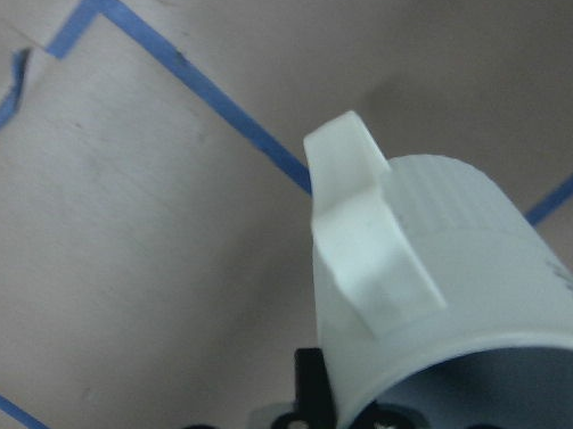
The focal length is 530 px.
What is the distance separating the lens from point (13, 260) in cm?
31.3

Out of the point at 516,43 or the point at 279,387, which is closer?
the point at 516,43

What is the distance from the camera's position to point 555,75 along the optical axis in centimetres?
27.3

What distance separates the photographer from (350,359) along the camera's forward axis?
12.4cm

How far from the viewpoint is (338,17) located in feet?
0.861

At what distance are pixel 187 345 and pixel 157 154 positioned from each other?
4.91 inches

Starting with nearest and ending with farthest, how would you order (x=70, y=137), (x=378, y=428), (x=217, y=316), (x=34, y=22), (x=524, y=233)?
(x=378, y=428) → (x=524, y=233) → (x=34, y=22) → (x=70, y=137) → (x=217, y=316)

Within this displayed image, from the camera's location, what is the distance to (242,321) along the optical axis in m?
0.328

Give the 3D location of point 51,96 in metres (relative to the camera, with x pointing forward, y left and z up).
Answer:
(0.277, 0.125, 0.063)

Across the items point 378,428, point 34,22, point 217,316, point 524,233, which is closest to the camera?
point 378,428

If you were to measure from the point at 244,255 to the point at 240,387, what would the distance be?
95mm

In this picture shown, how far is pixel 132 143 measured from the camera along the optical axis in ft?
0.941

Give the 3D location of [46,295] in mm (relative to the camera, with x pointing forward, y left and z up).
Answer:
(322, 146, -49)

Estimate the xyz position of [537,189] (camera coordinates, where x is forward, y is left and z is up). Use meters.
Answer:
(0.296, -0.141, 0.014)

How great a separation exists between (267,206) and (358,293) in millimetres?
183

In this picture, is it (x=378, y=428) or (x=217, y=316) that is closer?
(x=378, y=428)

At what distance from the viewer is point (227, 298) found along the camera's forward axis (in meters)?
0.323

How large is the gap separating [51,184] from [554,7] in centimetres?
28.3

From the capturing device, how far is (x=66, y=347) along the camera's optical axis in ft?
1.101

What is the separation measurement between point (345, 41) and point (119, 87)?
12.1cm

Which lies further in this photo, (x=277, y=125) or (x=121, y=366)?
(x=121, y=366)

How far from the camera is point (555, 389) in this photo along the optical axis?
0.158 metres

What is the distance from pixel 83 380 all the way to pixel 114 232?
0.109 meters
